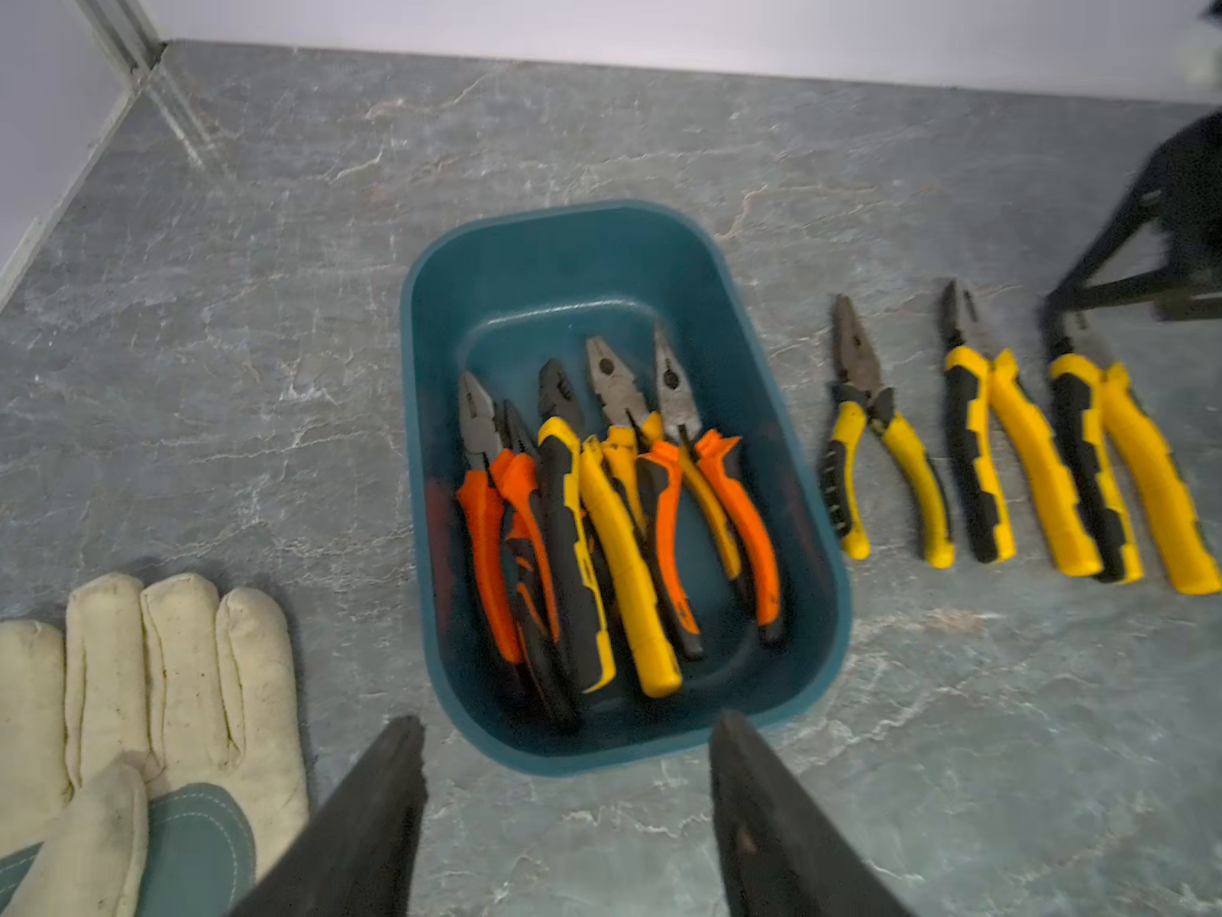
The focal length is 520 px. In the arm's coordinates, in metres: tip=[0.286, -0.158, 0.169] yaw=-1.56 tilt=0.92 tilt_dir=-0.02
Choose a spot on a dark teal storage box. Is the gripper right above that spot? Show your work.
Dark teal storage box: pixel (521, 284)
Going straight down, the gripper lands at: (545, 731)
Error right in the image ≈ -0.017 m
Error up in the image ≈ 0.222 m
Image right, in the arm's axes = (cos(yaw), sin(yaw)) = (cos(-1.56), sin(-1.56)) = (0.011, -1.000)
Image up, in the arm's axes = (-sin(yaw), cos(yaw)) = (1.000, 0.011)
Move = error right × image right + error up × image up = -0.017 × (0.011, -1.000) + 0.222 × (1.000, 0.011) = (0.222, 0.019) m
Target = tip + move = (0.286, -0.158) + (0.222, 0.019) = (0.508, -0.139) m
Distance to move = √(0.222² + 0.019²) = 0.223 m
Lined up (within 0.02 m)? 0.223 ≥ 0.02, so no
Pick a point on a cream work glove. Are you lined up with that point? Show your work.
Cream work glove: pixel (139, 804)
Going straight down, the gripper lands at: (545, 731)
Error right in the image ≈ -0.165 m
Error up in the image ≈ -0.024 m
Image right, in the arm's axes = (cos(yaw), sin(yaw)) = (cos(-1.56), sin(-1.56)) = (0.011, -1.000)
Image up, in the arm's axes = (-sin(yaw), cos(yaw)) = (1.000, 0.011)
Move = error right × image right + error up × image up = -0.165 × (0.011, -1.000) + (-0.024) × (1.000, 0.011) = (-0.026, 0.165) m
Target = tip + move = (0.286, -0.158) + (-0.026, 0.165) = (0.260, 0.007) m
Distance to move = √((-0.026)² + 0.165²) = 0.167 m
Lined up (within 0.02 m)? 0.167 ≥ 0.02, so no
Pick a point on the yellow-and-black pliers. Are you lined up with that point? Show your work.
Yellow-and-black pliers: pixel (984, 380)
Going straight down, the gripper lands at: (545, 731)
Error right in the image ≈ 0.248 m
Error up in the image ≈ 0.166 m
Image right, in the arm's axes = (cos(yaw), sin(yaw)) = (cos(-1.56), sin(-1.56)) = (0.011, -1.000)
Image up, in the arm's axes = (-sin(yaw), cos(yaw)) = (1.000, 0.011)
Move = error right × image right + error up × image up = 0.248 × (0.011, -1.000) + 0.166 × (1.000, 0.011) = (0.169, -0.246) m
Target = tip + move = (0.286, -0.158) + (0.169, -0.246) = (0.455, -0.404) m
Distance to move = √(0.169² + (-0.246)²) = 0.298 m
Lined up (within 0.02 m)? 0.298 ≥ 0.02, so no
